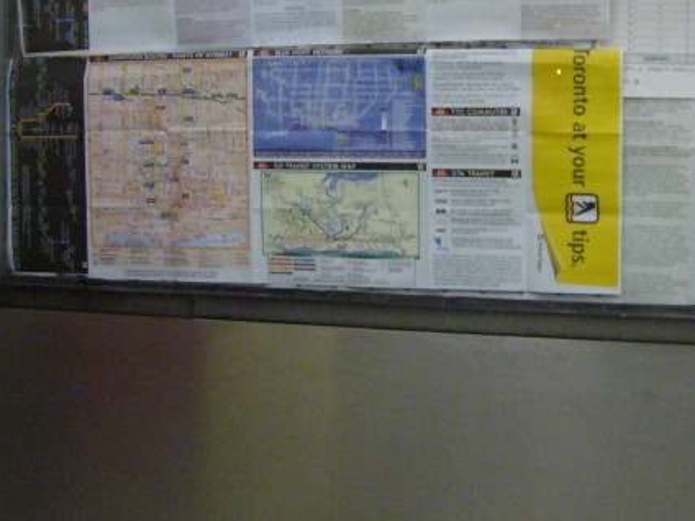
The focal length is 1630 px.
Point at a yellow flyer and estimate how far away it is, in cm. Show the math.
Pixel: (579, 164)
Endpoints: (572, 49), (584, 285)
Apparent size = √((584 - 572)² + (285 - 49)²) = 236 px
Physical size ≈ 23.1 cm
Depth = focal length × physical size / apparent size = 1630 × 23.1 / 236 = 159.5 cm
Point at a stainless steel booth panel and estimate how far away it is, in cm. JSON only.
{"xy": [369, 511], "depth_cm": 163.7}
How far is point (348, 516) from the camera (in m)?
1.644
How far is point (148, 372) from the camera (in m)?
1.705
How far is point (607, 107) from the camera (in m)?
1.583
